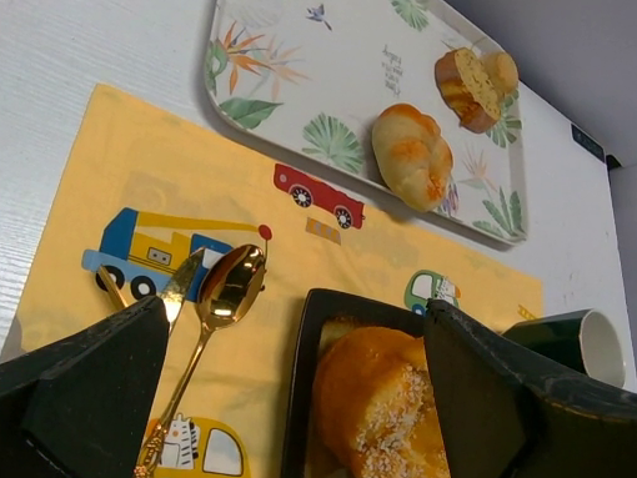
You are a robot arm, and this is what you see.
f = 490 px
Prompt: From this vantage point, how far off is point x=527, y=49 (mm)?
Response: Point x=527, y=49 appears at a camera distance of 711 mm.

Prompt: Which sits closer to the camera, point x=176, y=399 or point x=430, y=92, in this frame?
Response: Between point x=176, y=399 and point x=430, y=92, the one that comes first in depth is point x=176, y=399.

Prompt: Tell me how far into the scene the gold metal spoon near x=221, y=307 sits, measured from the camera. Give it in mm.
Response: The camera is separated from the gold metal spoon near x=221, y=307 by 342 mm.

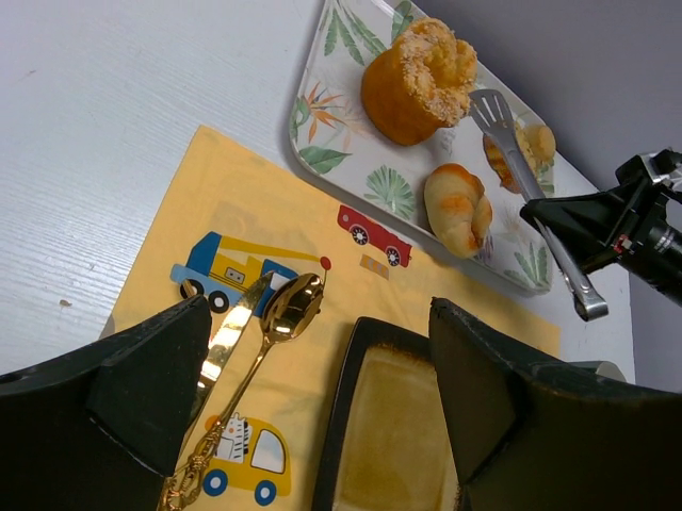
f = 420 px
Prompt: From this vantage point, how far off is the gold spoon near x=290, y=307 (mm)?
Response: The gold spoon near x=290, y=307 appears at a camera distance of 336 mm.

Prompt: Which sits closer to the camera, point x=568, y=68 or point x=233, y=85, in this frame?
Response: Between point x=568, y=68 and point x=233, y=85, the one that comes first in depth is point x=233, y=85.

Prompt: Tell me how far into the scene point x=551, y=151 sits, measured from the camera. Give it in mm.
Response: The camera is separated from point x=551, y=151 by 615 mm.

